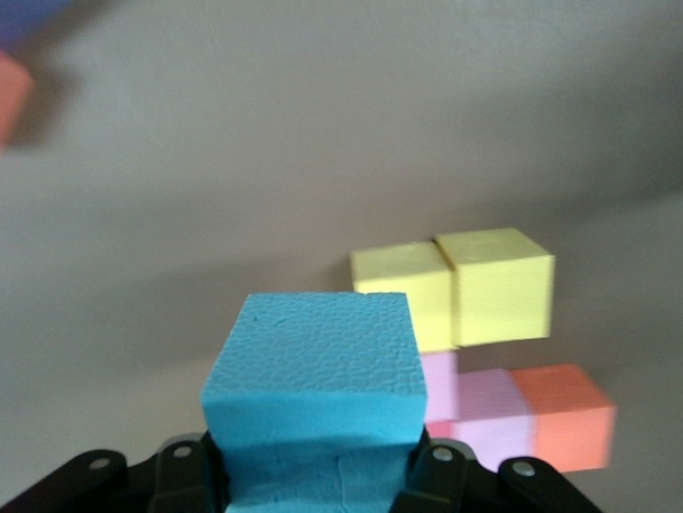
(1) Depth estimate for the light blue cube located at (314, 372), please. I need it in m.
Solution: 0.121 m.
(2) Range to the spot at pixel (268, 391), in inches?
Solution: 4.5 in.
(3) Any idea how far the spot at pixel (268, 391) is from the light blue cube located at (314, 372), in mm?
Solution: 14 mm.
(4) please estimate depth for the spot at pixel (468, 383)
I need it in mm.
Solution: 355 mm.
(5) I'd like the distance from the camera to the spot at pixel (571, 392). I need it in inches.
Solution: 13.3 in.
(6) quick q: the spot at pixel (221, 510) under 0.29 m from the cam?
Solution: Yes.
